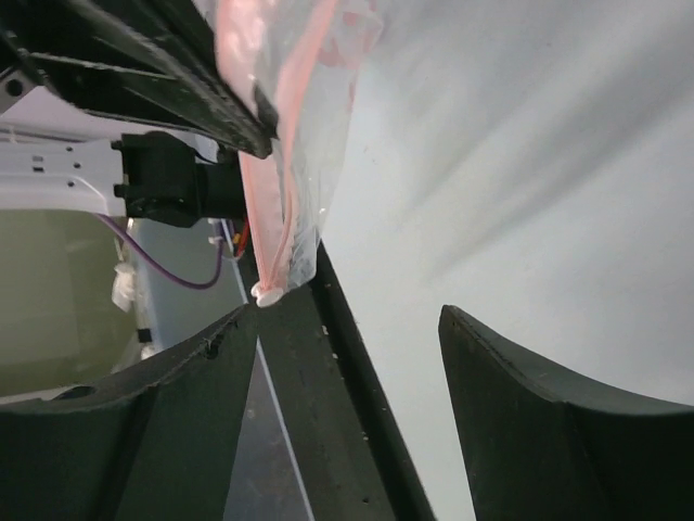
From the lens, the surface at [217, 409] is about 105 mm away.
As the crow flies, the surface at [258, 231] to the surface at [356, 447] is 275 mm.
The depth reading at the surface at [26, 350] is 1860 mm.
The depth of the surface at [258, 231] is 178 mm.
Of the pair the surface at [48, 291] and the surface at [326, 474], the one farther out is the surface at [48, 291].
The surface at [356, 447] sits 381 mm from the camera.
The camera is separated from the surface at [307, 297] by 435 mm.
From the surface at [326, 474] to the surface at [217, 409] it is 351 mm.
